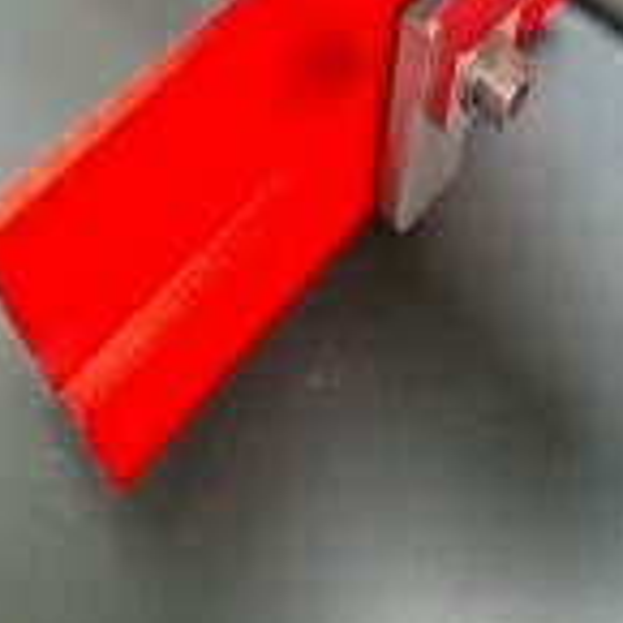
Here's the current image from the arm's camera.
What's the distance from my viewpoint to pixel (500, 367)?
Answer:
14.5 centimeters
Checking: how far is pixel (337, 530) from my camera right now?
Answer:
12.9 centimeters
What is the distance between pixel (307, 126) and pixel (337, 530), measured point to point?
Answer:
6.1 centimeters
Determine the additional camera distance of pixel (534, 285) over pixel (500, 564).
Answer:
2.5 centimeters
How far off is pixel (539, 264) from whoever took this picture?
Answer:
15.5 centimeters
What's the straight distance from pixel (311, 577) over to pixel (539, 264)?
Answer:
7.5 centimeters
